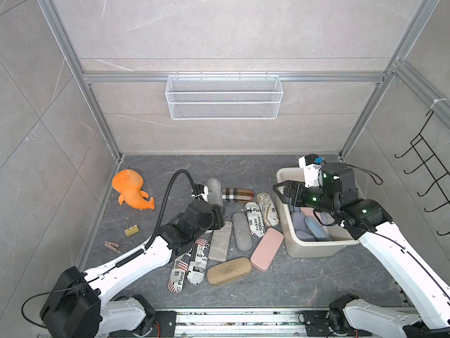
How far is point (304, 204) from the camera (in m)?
0.65
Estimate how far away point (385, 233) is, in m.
0.47
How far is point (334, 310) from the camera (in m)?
0.67
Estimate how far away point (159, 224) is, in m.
0.57
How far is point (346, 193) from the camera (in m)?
0.53
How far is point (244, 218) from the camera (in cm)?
96.2
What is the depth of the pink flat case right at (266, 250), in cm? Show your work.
Edges: (256, 270), (276, 229)
Actual size ≈ 17.4 cm
Apparent size = √((276 - 256)² + (270 - 229)²) = 46 px
Focal length ≈ 240 px
Depth = focal length · actual size / apparent size = 240 · 17.4 / 46 = 90.8 cm
